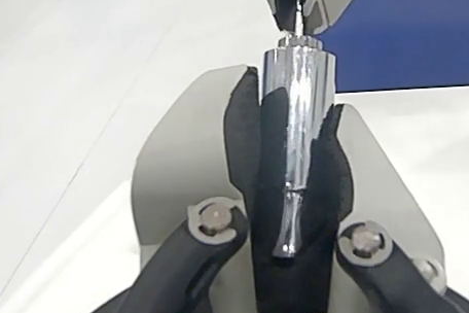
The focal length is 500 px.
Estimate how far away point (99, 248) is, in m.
0.492
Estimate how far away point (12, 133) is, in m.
1.829
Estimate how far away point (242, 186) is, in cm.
10.3
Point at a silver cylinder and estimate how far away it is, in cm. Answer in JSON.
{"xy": [295, 66], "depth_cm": 12.0}
